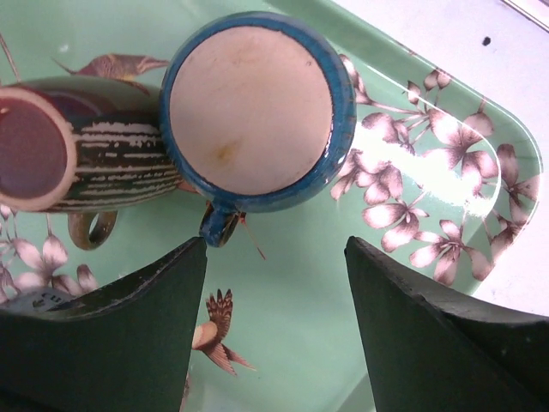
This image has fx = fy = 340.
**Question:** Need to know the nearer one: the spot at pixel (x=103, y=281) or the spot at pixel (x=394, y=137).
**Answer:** The spot at pixel (x=394, y=137).

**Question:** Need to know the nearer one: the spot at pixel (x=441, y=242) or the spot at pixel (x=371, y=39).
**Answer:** The spot at pixel (x=371, y=39).

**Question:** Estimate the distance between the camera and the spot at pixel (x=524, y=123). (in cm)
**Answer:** 17.8 cm.

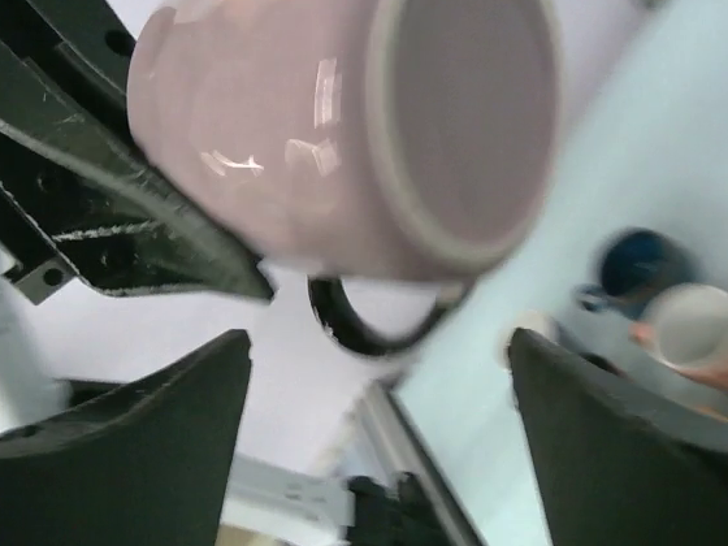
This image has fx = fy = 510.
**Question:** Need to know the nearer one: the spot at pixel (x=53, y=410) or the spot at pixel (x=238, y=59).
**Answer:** The spot at pixel (x=238, y=59).

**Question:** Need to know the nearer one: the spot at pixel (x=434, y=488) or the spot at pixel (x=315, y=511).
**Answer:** The spot at pixel (x=315, y=511).

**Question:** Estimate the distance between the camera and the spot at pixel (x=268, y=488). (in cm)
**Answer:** 46.2 cm.

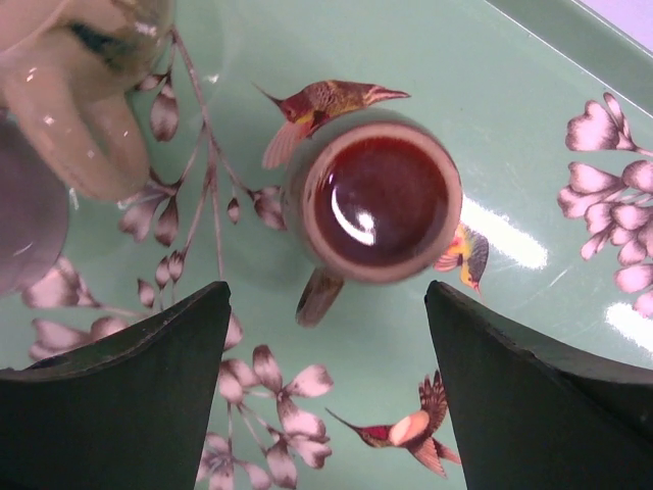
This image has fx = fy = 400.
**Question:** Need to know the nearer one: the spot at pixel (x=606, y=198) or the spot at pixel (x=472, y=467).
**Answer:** The spot at pixel (x=472, y=467).

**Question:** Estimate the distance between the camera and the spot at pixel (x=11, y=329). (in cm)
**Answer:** 19.7 cm.

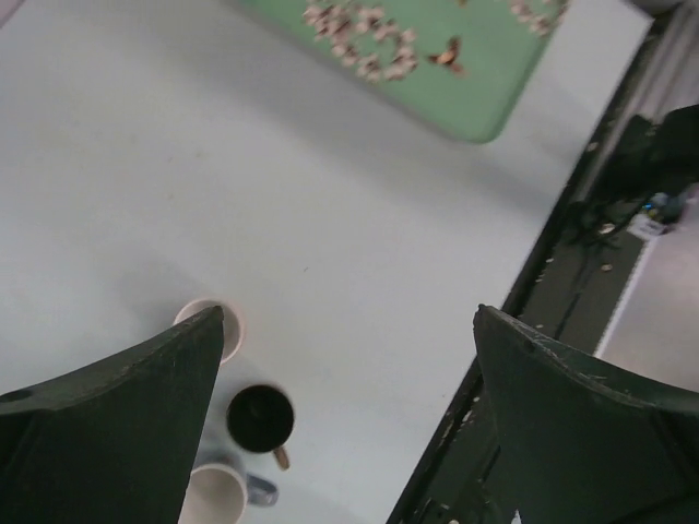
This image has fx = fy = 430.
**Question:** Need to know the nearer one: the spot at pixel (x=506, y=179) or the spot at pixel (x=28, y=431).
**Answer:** The spot at pixel (x=28, y=431).

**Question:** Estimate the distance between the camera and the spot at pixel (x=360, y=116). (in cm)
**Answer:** 55.8 cm.

